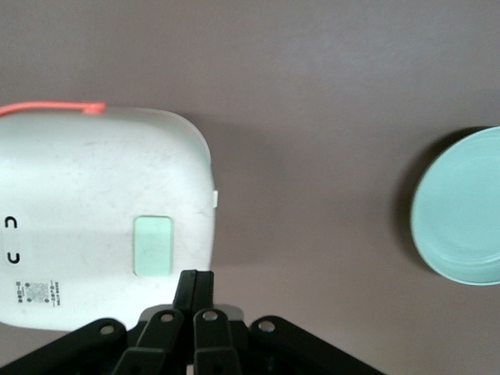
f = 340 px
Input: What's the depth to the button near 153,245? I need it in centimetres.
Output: 21.7 cm
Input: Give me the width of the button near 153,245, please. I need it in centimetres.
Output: 2.5 cm
